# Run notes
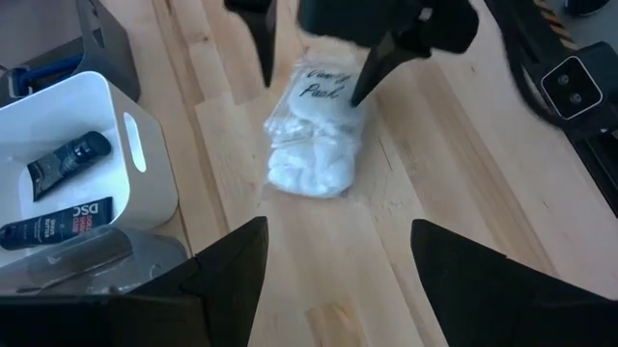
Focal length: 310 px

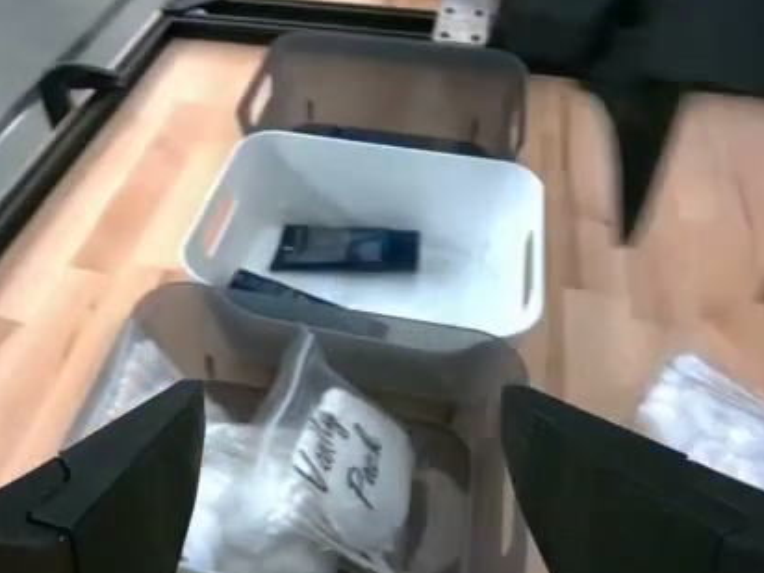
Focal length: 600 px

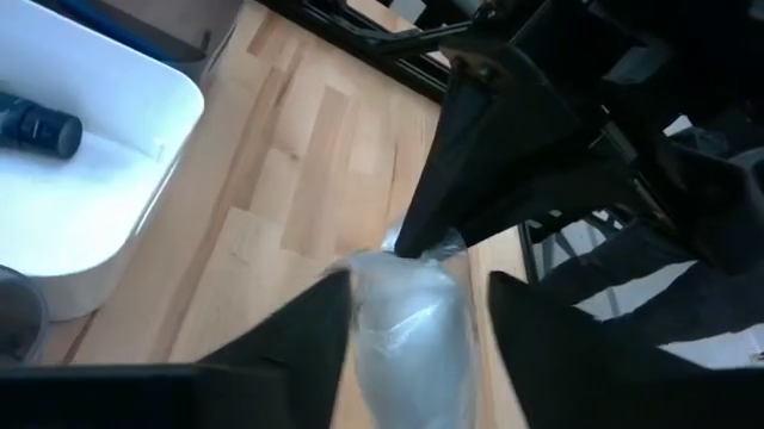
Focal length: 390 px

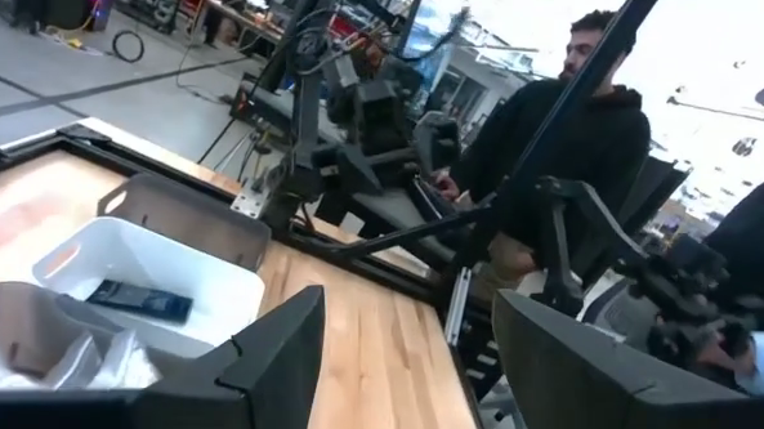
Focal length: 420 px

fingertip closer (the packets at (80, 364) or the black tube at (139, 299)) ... the packets
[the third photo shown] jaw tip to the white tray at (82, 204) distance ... 0.24 m
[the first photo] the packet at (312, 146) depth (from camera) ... 0.28 m
